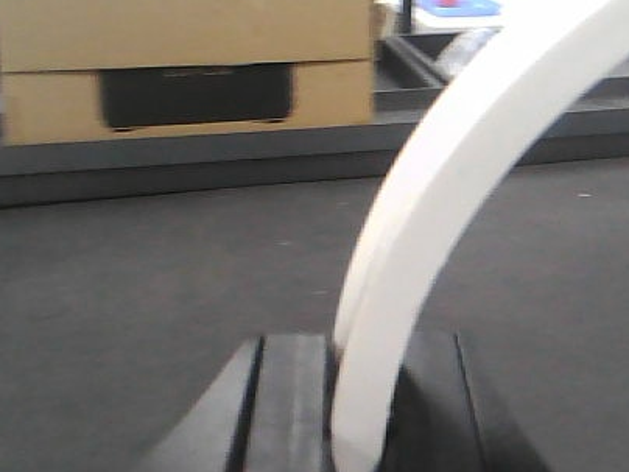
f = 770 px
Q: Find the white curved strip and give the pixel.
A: (517,83)
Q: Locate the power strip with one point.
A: Not in frame.
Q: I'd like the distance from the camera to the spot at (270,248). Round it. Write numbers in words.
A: Eighty-five centimetres.
